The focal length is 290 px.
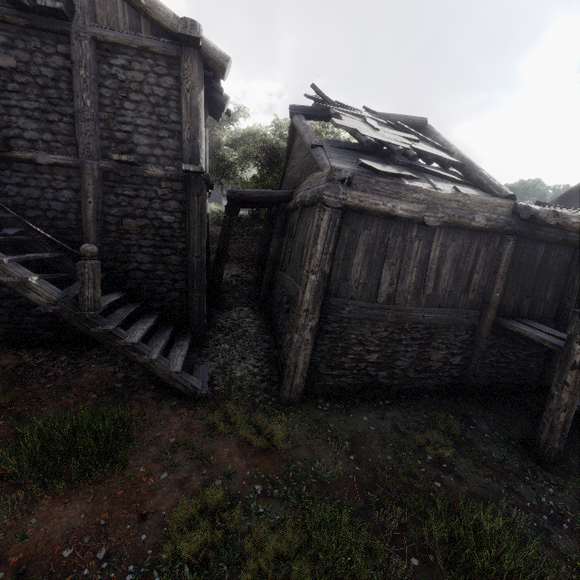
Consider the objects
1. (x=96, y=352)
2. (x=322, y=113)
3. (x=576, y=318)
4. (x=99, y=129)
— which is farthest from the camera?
(x=322, y=113)

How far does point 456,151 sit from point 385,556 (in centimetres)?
1025

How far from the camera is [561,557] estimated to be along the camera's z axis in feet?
13.6

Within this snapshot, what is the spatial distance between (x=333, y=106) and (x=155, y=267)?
7.10m

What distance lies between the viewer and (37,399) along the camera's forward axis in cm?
605

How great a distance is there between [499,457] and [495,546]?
2717 mm

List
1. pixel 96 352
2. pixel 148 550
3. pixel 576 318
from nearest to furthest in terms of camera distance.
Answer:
1. pixel 148 550
2. pixel 576 318
3. pixel 96 352

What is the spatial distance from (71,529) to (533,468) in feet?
26.5

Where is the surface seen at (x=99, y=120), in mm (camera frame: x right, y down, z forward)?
(-4623, -4096, 7027)

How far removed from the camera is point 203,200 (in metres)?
7.84

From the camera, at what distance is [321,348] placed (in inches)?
277

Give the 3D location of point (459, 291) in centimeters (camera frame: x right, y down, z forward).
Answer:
(439, 4, 753)

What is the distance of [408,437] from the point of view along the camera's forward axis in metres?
6.34

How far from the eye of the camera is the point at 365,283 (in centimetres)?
696

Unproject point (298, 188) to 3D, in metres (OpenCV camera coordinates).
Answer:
(0.28, -3.33, 9.55)

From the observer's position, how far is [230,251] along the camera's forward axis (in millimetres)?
17219

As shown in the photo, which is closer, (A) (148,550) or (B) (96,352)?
(A) (148,550)

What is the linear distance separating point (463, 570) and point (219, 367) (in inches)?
236

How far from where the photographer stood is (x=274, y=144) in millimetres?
16312

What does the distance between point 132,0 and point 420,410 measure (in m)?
11.9

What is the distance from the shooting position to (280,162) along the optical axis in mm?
16312

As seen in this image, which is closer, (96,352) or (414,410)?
(414,410)

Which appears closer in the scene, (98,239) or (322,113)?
(98,239)
